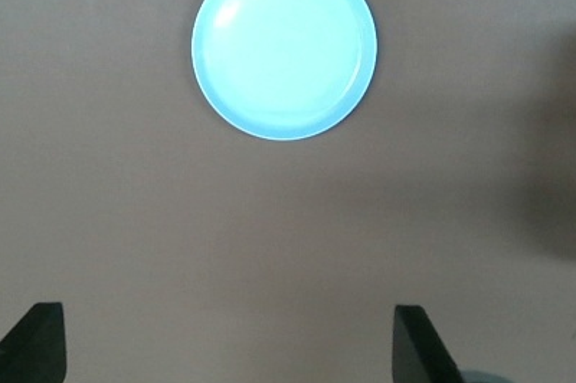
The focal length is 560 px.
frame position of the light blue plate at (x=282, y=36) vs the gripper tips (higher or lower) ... Higher.
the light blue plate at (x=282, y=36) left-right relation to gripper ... Right.
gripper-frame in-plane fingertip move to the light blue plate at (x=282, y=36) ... Right by 2.9 cm / up by 11.7 cm.
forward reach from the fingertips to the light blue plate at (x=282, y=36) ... 42.2 cm.
